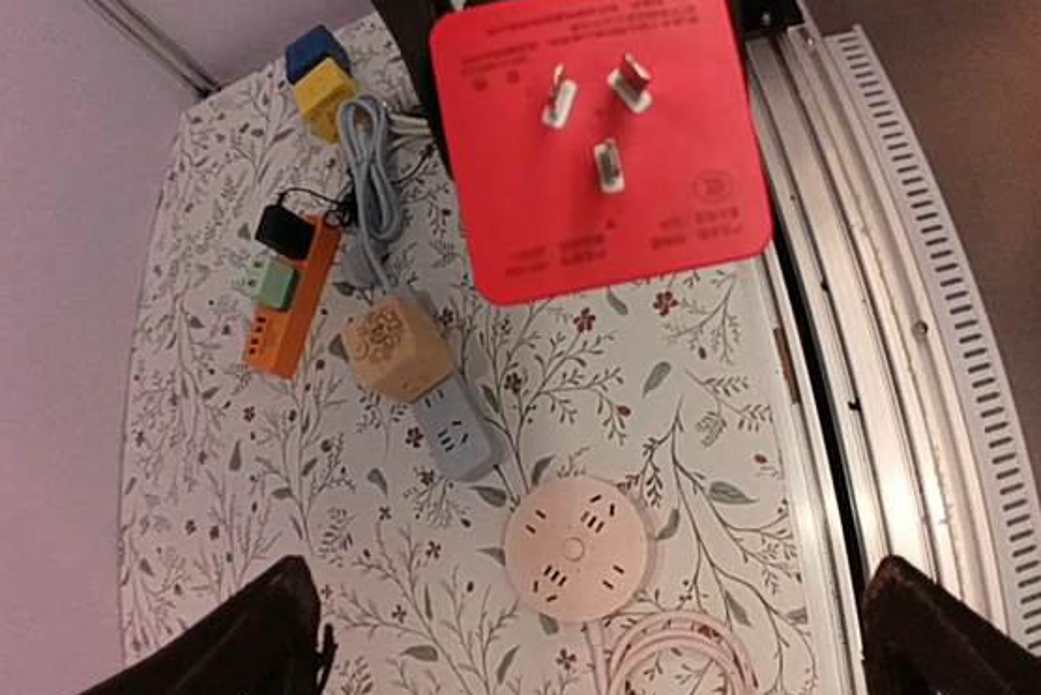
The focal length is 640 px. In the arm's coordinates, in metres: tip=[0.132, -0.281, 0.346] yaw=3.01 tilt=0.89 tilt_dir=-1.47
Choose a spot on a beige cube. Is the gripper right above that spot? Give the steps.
Beige cube: at (401, 358)
Going straight down, the gripper lands at: (731, 556)
Offset right in the picture ≈ -0.210 m
Offset up in the picture ≈ 0.133 m
Picture right, in the arm's axes = (cos(yaw), sin(yaw)) = (cos(3.01), sin(3.01)) = (-0.991, 0.131)
Picture up, in the arm's axes = (-sin(yaw), cos(yaw)) = (-0.131, -0.991)
Move = offset right × picture right + offset up × picture up = -0.210 × (-0.991, 0.131) + 0.133 × (-0.131, -0.991) = (0.191, -0.159) m
Goal = tip + move = (0.132, -0.281) + (0.191, -0.159) = (0.323, -0.440) m
Length of the move = √(0.191² + (-0.159)²) = 0.249 m
Lined up (within 0.02 m)? 0.249 ≥ 0.02, so no
